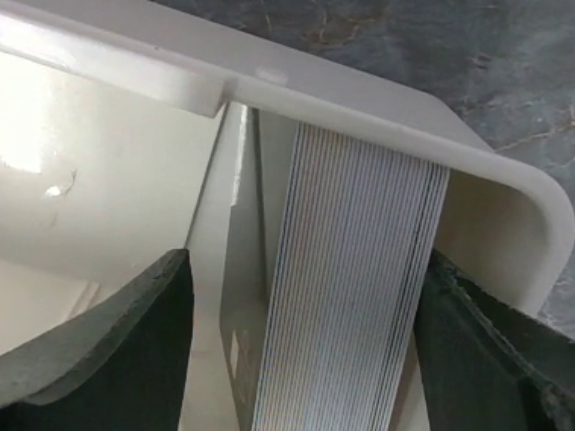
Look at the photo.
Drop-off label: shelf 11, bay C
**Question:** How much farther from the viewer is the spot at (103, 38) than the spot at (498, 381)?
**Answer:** 2.1 centimeters

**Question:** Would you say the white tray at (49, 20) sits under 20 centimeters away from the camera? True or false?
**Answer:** true

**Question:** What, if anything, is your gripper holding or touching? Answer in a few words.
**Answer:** Apparently a box-like object with fine stripes

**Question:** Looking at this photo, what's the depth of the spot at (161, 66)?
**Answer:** 10.5 centimeters

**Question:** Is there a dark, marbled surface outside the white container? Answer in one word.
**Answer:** Yes

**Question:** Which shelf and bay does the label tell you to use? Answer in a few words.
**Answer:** Shelf 11, bay C

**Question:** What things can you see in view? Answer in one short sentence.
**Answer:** I can see a white plastic container, a box-like object with a finely striped side, a dark marbled surface and my two dark gripper fingers.

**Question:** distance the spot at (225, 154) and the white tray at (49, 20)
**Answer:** 7.5 centimeters

